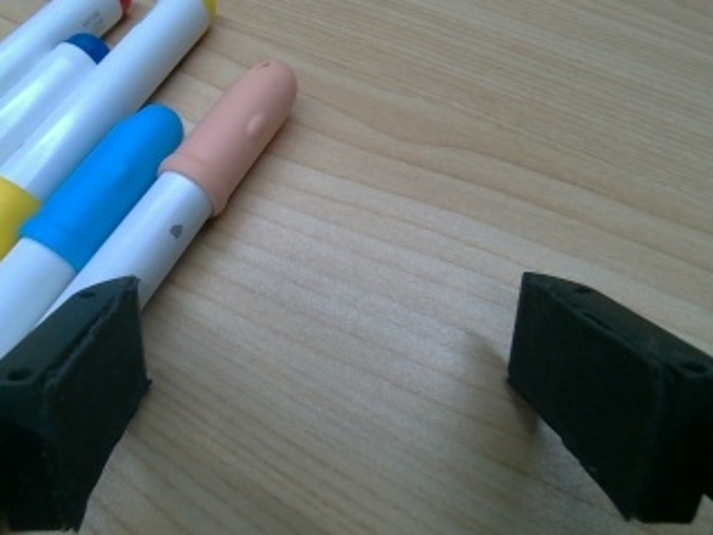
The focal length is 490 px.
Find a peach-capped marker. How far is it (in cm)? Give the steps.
Position in the image: (203, 170)
Edge pixels: (159, 179), (208, 217)
Size in pixels = √((208 − 159)² + (217 − 179)²) = 62 px
Actual size ≈ 1.4 cm
Depth = focal length × actual size / size in pixels = 490 × 1.4 / 62 = 11.1 cm
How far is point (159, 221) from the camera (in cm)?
10.3
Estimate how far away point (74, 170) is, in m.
0.11
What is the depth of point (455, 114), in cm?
13.8
